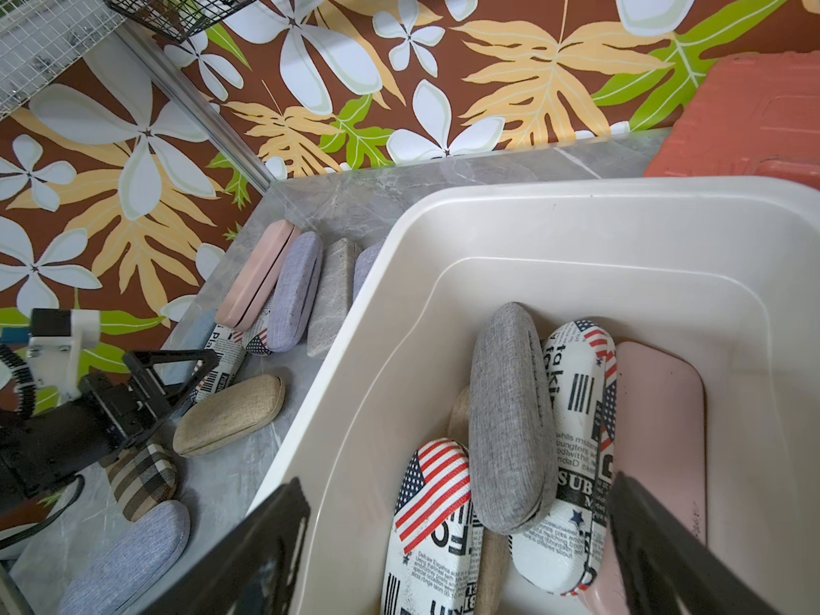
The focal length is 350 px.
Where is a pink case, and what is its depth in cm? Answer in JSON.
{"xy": [254, 283], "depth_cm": 46.7}
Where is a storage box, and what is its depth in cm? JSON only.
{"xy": [730, 272], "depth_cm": 18.5}
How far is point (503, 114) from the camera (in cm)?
50.8
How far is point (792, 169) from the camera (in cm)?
27.7
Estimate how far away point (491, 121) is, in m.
0.52
